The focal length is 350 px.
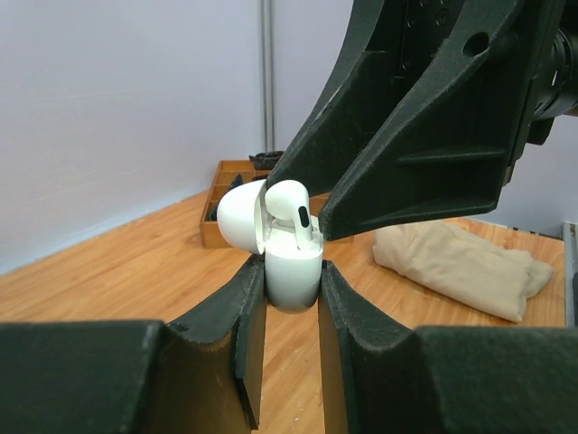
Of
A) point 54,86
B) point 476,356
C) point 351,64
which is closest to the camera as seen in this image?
point 476,356

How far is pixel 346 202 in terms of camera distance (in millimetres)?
115

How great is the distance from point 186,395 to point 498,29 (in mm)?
130

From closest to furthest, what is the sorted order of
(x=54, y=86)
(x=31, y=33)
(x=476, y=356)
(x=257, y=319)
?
(x=476, y=356) → (x=257, y=319) → (x=31, y=33) → (x=54, y=86)

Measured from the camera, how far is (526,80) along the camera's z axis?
4.68 inches

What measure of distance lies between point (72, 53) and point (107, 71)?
0.198ft

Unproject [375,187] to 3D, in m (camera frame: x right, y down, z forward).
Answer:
(0.027, -0.011, 0.119)

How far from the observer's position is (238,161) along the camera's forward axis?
0.881 metres

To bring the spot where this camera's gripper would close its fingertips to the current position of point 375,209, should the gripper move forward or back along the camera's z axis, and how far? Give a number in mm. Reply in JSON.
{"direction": "back", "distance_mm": 26}

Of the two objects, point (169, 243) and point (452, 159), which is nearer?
point (452, 159)

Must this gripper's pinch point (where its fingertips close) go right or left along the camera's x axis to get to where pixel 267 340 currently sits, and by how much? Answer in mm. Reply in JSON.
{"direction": "left", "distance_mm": 31}

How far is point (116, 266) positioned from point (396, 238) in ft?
1.429

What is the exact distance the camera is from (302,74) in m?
0.890

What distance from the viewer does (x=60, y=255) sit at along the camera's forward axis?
578 millimetres

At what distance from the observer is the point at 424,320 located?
44.5 centimetres

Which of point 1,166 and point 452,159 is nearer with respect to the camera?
point 452,159

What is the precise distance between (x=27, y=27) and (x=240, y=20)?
45.4 centimetres

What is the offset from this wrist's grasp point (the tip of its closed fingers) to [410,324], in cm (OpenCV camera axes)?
(14.6, 11.1, 29.1)

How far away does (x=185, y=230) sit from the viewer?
0.658m

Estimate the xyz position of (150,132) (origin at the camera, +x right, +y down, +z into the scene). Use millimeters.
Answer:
(-291, -177, 709)

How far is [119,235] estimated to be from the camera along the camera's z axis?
0.639 meters

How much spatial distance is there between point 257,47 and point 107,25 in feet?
1.300

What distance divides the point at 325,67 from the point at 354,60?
76.4cm

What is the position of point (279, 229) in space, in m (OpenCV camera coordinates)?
(-0.005, 0.003, 0.126)

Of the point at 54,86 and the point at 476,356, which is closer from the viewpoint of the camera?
the point at 476,356

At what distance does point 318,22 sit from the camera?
818 mm

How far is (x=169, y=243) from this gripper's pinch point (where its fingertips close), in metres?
0.512
